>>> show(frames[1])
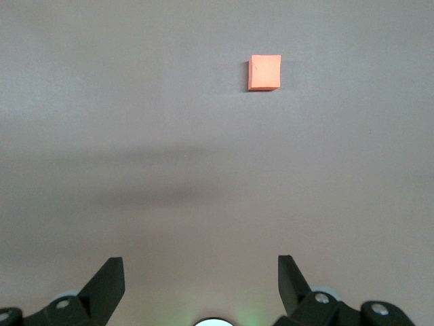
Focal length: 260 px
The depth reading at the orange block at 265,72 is 539 mm.
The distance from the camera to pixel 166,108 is 596 mm.
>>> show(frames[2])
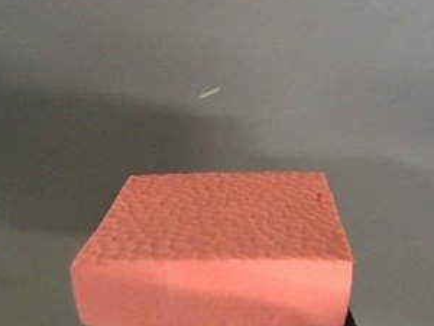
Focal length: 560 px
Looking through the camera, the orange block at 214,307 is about 121 mm away.
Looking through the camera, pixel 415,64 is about 225 mm away.
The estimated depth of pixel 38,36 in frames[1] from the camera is 568 mm.
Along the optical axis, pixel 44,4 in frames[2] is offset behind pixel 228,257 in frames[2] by 114 mm.
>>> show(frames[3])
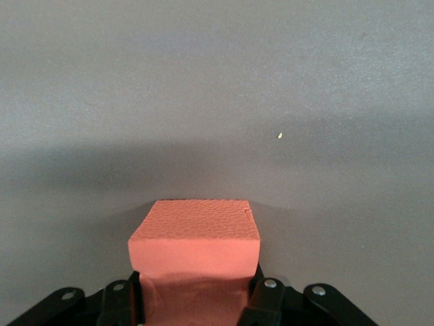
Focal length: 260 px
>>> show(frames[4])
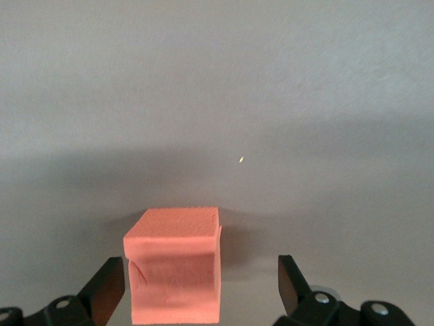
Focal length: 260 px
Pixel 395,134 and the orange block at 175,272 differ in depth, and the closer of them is the orange block at 175,272.
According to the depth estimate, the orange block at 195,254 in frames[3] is 118 mm from the camera.
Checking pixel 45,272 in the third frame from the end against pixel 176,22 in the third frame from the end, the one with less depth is pixel 176,22 in the third frame from the end.
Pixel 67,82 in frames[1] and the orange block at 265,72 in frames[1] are 439 mm apart.
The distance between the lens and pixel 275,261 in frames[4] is 217 mm.
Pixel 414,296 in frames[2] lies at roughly 259 mm from the camera.
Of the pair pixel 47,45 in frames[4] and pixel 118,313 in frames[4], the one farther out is pixel 118,313 in frames[4].
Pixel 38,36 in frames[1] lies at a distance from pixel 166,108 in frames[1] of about 317 mm.
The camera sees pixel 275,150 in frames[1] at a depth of 611 mm.
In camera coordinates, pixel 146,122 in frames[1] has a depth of 602 mm.
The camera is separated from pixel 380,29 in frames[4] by 188 mm.
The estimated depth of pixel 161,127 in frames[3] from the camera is 159 mm.
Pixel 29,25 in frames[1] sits 564 mm from the camera.
